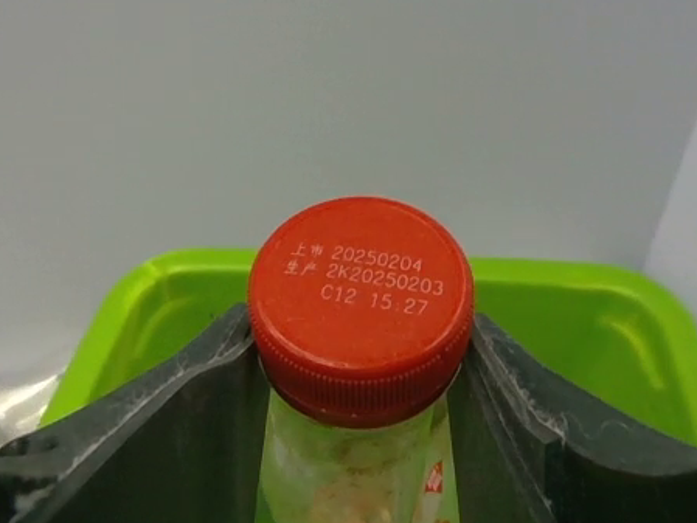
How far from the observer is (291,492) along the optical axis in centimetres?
14.9

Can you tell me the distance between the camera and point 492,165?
67.9cm

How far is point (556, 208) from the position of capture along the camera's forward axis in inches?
29.08

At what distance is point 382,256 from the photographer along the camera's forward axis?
0.119 metres

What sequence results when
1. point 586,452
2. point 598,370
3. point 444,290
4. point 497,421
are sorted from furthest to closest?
1. point 598,370
2. point 444,290
3. point 497,421
4. point 586,452

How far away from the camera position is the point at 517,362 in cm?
10.7

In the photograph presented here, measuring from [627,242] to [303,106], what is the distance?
44.4cm

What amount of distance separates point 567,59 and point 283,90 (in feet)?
0.857

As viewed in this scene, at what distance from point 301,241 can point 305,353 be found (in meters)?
0.022

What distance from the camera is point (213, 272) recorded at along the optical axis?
36.8cm

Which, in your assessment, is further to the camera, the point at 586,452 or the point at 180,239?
the point at 180,239

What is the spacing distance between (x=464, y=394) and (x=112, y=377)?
0.841 feet

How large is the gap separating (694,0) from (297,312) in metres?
0.618

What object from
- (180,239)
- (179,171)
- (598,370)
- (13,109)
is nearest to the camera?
(598,370)

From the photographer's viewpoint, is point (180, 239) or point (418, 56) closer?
point (418, 56)

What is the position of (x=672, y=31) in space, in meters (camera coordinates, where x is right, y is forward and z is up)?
(0.300, 0.602, 0.212)

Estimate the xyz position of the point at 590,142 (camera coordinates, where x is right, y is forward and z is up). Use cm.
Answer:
(24.9, 67.9, 12.3)

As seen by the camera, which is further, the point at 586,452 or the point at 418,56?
the point at 418,56

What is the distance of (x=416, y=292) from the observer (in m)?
0.114

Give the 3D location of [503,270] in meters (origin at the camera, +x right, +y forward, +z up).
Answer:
(0.083, 0.356, -0.005)

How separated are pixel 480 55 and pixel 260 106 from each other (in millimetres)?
200

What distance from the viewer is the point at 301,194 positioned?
2.181ft

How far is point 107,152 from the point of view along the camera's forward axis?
1.957ft
